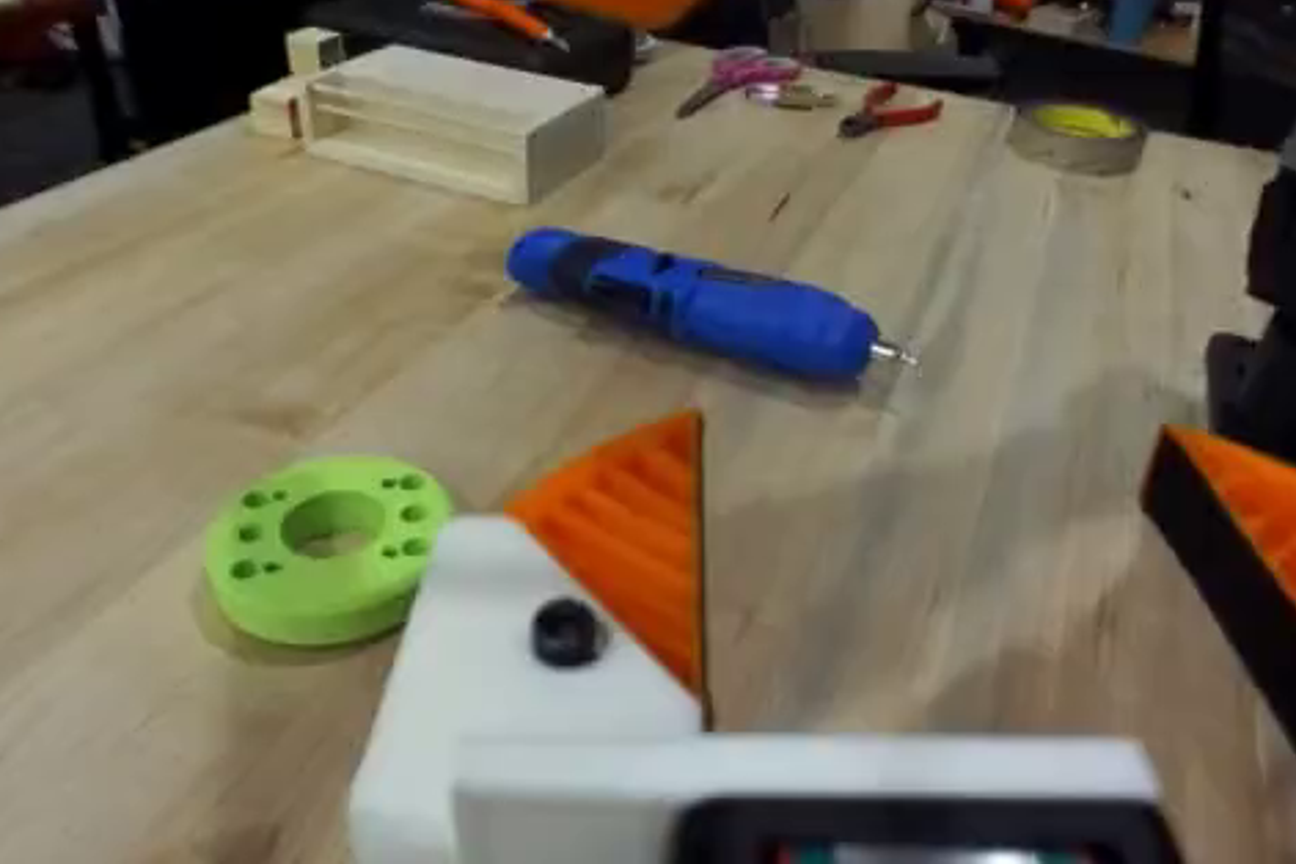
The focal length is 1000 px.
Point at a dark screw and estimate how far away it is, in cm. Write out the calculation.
Position in the image: (565, 625)
Edge pixels: (532, 632), (603, 632)
Span in pixels = 603 - 532 = 71 px
Actual span ≈ 1.1 cm
Distance = focal length · actual span / span in pixels = 1000 · 1.1 / 71 = 15.5 cm
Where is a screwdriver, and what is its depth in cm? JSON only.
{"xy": [771, 323], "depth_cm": 49.5}
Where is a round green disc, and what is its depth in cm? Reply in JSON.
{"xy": [320, 537], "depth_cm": 39.1}
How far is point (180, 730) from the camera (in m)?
0.32
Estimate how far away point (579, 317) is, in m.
0.55
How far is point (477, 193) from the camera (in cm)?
67.5
